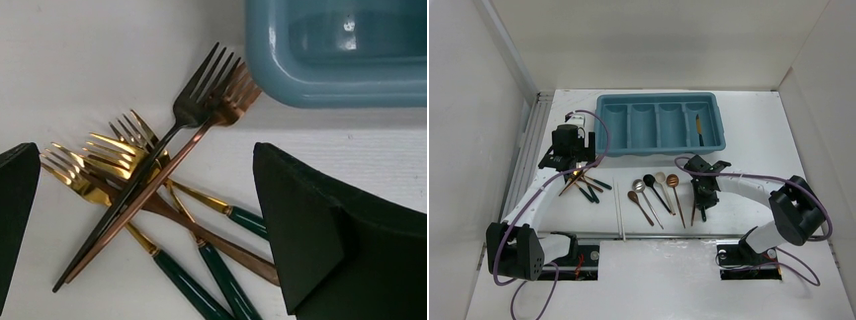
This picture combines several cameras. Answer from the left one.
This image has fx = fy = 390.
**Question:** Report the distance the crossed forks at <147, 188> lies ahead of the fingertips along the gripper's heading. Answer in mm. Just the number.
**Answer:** 47

